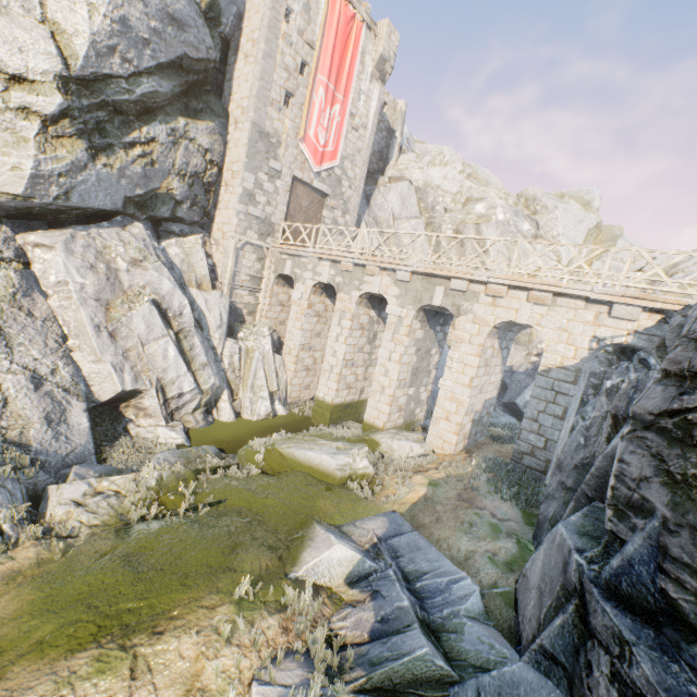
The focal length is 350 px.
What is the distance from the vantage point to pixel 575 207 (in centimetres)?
3053

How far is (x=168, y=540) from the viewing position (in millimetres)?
7184

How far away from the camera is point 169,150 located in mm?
15039

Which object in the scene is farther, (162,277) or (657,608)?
(162,277)

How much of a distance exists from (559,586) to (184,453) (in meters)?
10.6

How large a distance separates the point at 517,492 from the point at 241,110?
66.5ft

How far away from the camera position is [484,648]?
5648mm

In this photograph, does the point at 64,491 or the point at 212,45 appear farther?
the point at 212,45

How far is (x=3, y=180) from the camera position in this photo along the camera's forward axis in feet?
34.5

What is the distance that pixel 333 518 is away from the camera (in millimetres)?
8781

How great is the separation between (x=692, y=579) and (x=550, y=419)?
8.25 meters

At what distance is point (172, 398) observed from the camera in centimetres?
1380

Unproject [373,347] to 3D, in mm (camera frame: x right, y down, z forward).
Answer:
(1263, -28, 17969)

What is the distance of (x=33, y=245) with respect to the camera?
11734 millimetres

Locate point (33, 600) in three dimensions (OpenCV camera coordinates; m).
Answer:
(-5.38, 4.30, 5.95)

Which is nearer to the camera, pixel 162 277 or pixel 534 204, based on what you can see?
pixel 162 277

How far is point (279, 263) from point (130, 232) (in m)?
7.09

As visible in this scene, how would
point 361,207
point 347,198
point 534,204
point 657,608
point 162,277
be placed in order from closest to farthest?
point 657,608
point 162,277
point 347,198
point 361,207
point 534,204

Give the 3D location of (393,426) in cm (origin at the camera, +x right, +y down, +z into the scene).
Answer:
(200, 344, 1541)

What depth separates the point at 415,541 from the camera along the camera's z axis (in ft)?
26.1

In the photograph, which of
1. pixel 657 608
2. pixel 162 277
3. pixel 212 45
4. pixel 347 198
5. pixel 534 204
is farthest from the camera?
pixel 534 204

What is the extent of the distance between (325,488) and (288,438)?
10.0 ft

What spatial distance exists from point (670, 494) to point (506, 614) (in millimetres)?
4319
